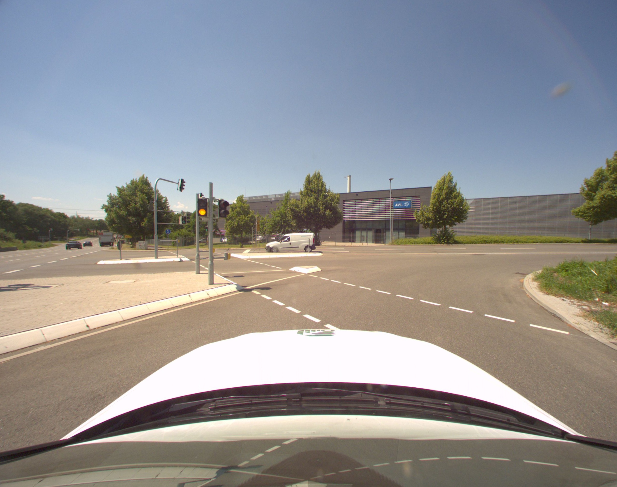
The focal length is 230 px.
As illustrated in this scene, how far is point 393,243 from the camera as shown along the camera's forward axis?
28.4m

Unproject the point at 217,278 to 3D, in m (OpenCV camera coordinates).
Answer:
(-3.45, 1.30, 8.32)

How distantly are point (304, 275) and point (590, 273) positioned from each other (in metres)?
10.9

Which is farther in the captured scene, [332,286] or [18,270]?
[18,270]

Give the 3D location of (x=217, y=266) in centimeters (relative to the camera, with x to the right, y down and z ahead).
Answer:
(-536, 135, 1300)

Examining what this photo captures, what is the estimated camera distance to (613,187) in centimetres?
2391

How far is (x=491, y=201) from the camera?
138 feet

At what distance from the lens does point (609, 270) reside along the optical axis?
775 centimetres

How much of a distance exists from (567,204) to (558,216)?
2.02 metres

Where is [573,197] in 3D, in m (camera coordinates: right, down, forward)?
(41.64, -6.99, 36.86)

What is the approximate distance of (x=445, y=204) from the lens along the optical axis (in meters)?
26.6

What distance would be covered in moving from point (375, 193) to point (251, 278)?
153 feet

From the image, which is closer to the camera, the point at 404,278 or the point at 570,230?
the point at 404,278

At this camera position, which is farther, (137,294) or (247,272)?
(247,272)

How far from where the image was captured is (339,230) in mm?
55616

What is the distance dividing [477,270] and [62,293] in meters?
15.7

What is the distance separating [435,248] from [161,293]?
977 inches

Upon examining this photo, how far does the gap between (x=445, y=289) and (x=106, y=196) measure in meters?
44.3

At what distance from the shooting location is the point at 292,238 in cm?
2126

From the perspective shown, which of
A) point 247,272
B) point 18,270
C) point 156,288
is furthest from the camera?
point 18,270

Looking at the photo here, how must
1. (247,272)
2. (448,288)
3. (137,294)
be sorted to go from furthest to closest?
(247,272) > (448,288) > (137,294)

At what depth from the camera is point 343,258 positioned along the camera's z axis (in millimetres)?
17050

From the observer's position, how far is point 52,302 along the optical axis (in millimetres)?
5169
